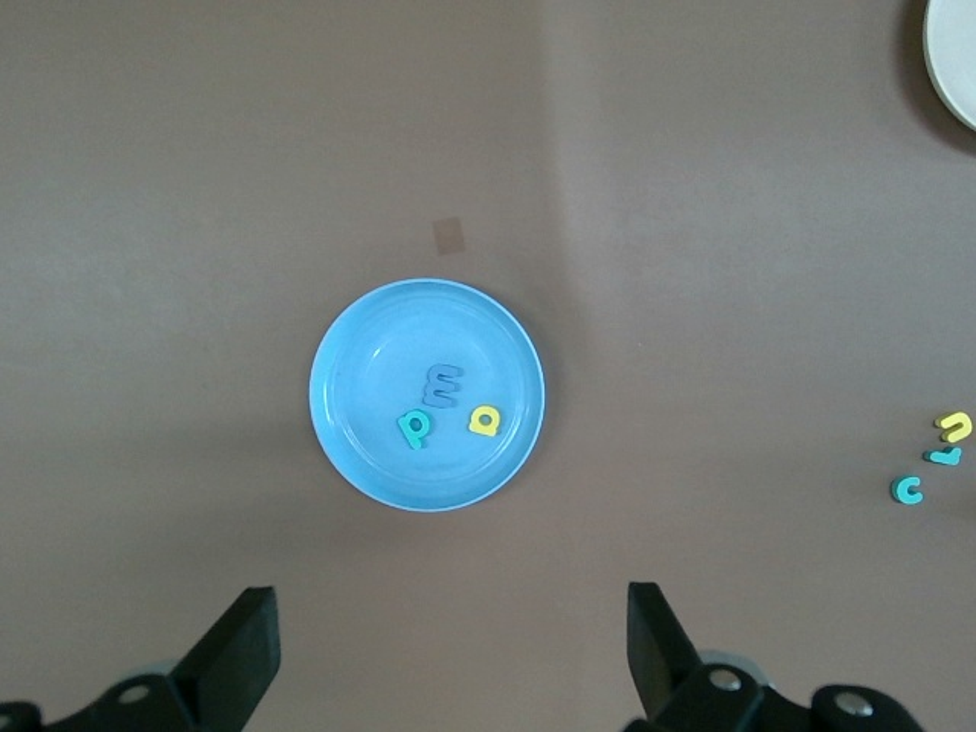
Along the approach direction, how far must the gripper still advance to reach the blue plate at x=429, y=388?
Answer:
35.3 centimeters
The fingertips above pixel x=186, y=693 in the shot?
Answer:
Yes
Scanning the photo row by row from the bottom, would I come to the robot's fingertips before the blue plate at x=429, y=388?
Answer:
Yes
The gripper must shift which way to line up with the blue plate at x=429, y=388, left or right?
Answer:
Left
